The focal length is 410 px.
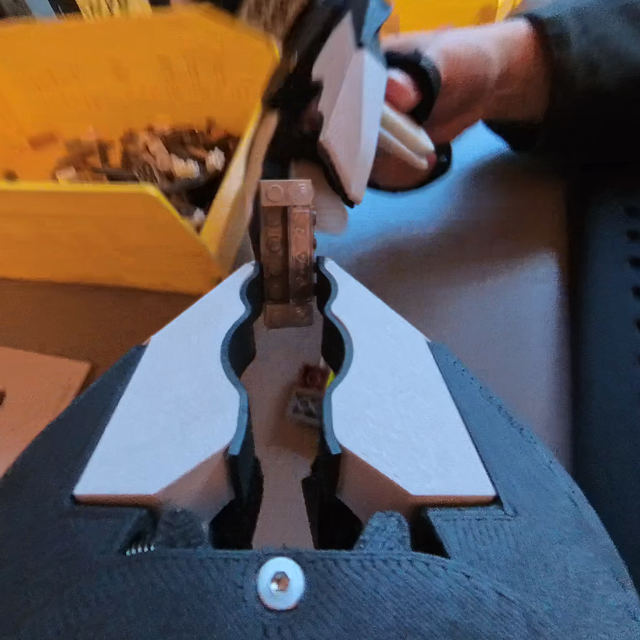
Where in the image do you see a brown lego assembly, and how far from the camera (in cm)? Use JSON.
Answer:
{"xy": [287, 236], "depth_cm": 13.1}

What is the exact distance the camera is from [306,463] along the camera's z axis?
0.683ft

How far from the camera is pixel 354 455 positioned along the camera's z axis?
0.071m

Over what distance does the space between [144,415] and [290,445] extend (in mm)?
147

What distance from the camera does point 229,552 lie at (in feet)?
0.178

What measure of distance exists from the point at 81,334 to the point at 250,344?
207 millimetres

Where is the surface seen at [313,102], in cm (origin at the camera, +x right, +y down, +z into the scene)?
(-0.6, -12.0, 21.8)

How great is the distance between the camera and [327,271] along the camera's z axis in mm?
124

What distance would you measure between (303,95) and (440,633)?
0.228 metres

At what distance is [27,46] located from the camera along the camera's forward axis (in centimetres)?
32.8

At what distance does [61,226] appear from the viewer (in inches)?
8.47

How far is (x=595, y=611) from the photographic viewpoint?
0.182 feet

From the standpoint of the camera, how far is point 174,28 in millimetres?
306

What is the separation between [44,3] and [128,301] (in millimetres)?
2855

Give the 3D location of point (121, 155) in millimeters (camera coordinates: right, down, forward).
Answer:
(-189, -154, 359)
